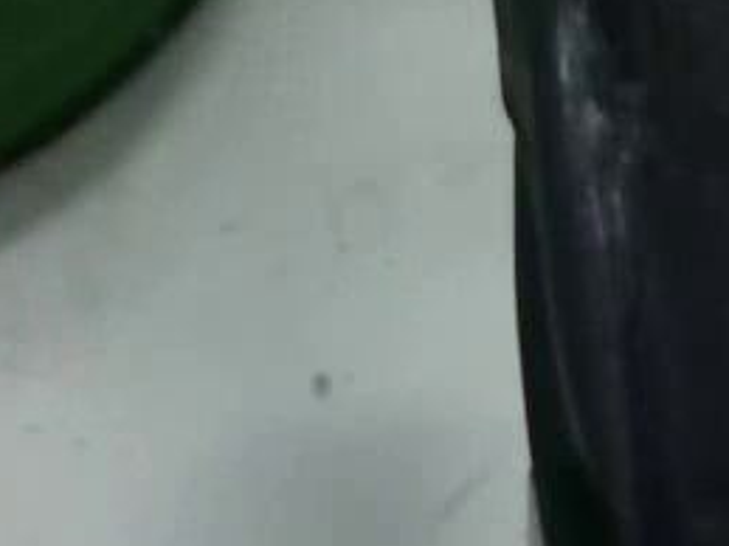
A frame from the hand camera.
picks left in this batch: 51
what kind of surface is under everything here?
A plain, pale white or light grey surface.

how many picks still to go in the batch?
51 picks

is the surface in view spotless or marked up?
It's marked up, with a few dark specks and faint smudges.

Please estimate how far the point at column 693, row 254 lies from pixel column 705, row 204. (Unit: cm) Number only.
0.5

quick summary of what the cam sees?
A blurry close-up of a pale surface with a curved green edge at the top left and a dark, glossy object along the right side.

